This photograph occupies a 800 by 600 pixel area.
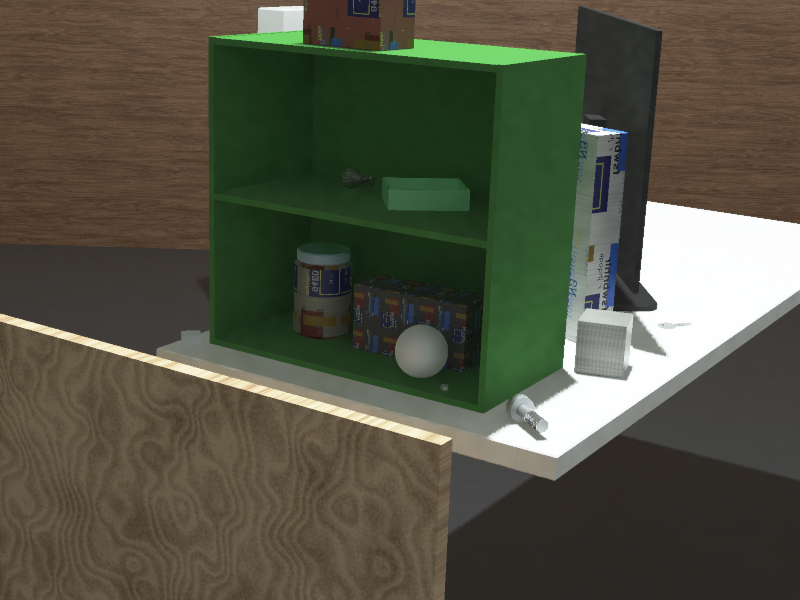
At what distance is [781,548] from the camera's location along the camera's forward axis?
107.15 inches

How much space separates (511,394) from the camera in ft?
5.151

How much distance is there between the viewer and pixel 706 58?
192.93 inches

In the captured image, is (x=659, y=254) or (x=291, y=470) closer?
(x=291, y=470)

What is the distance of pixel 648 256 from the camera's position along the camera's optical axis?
2303 mm

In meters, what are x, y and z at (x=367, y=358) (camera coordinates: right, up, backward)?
(-0.042, -0.076, -1.668)

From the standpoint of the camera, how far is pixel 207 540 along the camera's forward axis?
1339 mm

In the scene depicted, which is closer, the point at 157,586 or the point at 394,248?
the point at 157,586

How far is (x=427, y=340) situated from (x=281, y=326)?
297mm

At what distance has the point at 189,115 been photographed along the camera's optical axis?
490.1 cm

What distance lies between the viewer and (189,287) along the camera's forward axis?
4512 mm

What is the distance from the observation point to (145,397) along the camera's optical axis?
1.345 meters

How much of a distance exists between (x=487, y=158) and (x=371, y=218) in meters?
0.215

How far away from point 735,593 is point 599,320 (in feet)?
3.633

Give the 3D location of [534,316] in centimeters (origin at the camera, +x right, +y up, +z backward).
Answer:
(16.7, -2.0, -158.6)

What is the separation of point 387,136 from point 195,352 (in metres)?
0.394

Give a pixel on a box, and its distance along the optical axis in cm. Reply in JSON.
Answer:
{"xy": [413, 307], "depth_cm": 164.2}

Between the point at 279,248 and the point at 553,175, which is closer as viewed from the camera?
the point at 553,175

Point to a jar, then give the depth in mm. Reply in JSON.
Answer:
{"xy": [322, 291], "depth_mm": 1712}
